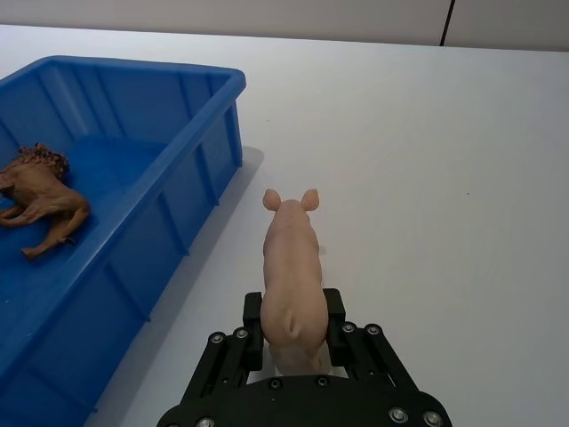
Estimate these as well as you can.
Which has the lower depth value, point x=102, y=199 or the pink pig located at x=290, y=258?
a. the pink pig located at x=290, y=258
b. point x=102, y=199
a
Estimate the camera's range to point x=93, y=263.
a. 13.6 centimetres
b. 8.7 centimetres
a
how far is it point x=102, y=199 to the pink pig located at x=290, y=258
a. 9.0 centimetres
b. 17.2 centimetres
b
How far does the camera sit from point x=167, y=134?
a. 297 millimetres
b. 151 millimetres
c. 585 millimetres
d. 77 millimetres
a
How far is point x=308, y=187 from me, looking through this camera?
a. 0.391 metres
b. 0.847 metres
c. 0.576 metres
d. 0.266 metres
d
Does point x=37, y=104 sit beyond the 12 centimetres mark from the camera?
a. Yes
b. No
a
